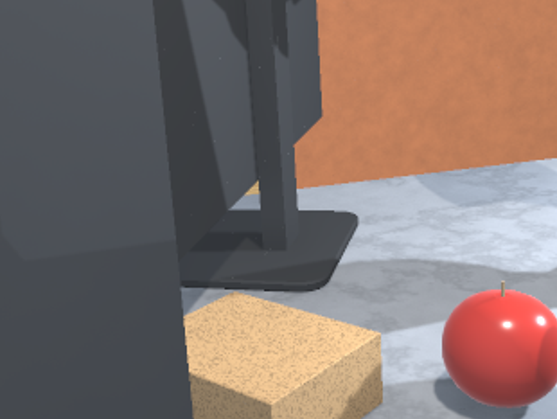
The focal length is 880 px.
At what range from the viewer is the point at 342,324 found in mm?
616

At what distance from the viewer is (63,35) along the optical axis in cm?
35.1

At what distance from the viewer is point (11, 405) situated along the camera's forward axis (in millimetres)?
372

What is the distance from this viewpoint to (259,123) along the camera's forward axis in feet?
2.819

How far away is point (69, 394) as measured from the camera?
0.387 meters

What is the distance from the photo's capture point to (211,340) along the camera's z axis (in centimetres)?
60.4

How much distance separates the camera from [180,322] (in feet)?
1.357

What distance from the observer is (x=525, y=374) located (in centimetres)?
56.5
